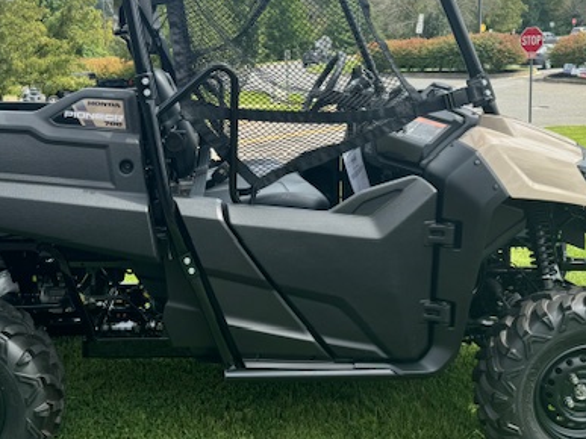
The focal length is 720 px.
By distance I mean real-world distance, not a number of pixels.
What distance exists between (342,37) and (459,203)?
0.81 metres

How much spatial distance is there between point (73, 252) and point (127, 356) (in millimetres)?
536

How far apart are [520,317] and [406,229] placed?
60cm

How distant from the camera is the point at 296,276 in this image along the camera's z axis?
9.40 feet

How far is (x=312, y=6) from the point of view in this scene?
2.86 meters

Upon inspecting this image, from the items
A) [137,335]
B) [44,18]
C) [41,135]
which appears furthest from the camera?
[44,18]

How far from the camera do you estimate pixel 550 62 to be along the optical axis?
3944cm

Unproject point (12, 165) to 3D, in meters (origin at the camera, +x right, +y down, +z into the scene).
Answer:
(-1.10, -0.21, 2.74)

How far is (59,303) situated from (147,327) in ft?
1.48

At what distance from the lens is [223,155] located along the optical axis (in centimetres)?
288

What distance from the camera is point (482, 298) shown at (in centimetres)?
351

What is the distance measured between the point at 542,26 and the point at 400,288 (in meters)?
82.1

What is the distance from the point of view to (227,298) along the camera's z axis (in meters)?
2.87

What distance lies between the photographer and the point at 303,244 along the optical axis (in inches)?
111

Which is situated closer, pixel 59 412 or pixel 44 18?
pixel 59 412

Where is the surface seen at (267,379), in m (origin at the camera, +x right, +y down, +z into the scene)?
(-0.11, 0.65, 2.97)

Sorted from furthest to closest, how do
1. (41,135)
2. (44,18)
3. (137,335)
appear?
(44,18)
(137,335)
(41,135)

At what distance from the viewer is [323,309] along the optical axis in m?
2.95

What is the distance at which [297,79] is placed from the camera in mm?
2851

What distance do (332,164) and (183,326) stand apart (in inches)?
42.7

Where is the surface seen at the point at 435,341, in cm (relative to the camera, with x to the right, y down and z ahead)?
(57, 49, 303)

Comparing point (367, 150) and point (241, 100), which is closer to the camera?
point (241, 100)

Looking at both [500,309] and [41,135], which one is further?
[500,309]
